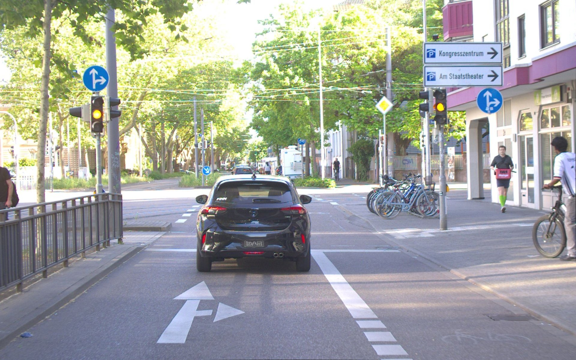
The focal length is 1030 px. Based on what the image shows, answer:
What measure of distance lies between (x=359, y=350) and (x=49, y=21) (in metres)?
10.4

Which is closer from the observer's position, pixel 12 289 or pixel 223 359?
pixel 223 359

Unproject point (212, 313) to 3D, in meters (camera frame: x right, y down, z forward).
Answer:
(-0.79, 1.46, 11.04)

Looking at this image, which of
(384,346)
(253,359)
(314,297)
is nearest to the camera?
(253,359)

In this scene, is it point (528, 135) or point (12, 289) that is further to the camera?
point (528, 135)

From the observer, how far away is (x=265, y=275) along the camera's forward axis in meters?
15.0

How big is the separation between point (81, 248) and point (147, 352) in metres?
6.82

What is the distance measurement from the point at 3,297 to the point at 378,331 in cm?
393

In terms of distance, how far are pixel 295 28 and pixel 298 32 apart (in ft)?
6.07

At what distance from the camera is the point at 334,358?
8.51 m

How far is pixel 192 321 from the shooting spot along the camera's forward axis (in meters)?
10.5

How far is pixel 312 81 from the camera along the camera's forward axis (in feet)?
219

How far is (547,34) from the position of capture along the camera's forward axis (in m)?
28.6

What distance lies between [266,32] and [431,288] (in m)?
56.7

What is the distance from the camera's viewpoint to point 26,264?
11.8m

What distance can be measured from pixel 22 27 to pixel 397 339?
11026 millimetres

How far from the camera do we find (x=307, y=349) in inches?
351

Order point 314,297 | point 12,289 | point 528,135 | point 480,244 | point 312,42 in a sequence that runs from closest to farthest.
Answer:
point 12,289 < point 314,297 < point 480,244 < point 528,135 < point 312,42

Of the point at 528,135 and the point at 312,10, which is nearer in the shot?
the point at 528,135

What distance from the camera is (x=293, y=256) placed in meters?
14.6

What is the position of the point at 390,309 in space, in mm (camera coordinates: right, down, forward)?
(1171, 1482, 11550)

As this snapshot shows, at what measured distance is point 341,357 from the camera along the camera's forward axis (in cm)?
856

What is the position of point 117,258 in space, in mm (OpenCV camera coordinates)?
(-2746, 1320, 16703)
